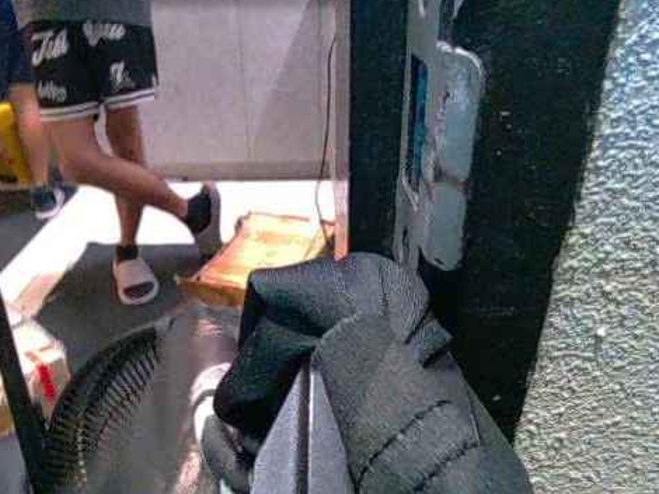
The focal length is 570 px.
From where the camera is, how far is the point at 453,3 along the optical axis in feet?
0.295

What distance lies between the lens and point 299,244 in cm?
136.3

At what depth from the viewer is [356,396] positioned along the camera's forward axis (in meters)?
0.077

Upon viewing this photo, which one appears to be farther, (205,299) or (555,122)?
(205,299)

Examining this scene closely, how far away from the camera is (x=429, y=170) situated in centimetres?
10.5

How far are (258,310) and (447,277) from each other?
3.8 centimetres

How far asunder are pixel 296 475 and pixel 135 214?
1.514 m

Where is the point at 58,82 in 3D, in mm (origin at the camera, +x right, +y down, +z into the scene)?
(-584, -355, 1211)

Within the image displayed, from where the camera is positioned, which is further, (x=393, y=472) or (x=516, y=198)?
(x=516, y=198)

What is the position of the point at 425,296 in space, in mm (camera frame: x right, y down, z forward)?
(18, 9, 106)

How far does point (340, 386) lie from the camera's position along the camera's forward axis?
79mm

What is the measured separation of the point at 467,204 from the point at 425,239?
0.035 ft

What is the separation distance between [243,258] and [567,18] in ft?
4.161

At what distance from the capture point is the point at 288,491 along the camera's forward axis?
0.068 meters

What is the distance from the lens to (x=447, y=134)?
0.099m

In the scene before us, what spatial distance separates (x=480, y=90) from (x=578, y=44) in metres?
0.017

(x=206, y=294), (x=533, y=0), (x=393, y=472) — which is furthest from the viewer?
(x=206, y=294)

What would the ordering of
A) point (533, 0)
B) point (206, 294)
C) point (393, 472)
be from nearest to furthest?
point (393, 472) → point (533, 0) → point (206, 294)

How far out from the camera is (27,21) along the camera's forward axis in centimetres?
117.6

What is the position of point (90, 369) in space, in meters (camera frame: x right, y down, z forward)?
(-0.253, 0.129, 0.588)

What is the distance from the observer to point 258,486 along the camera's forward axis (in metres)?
0.071

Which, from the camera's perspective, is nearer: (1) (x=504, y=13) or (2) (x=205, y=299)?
(1) (x=504, y=13)
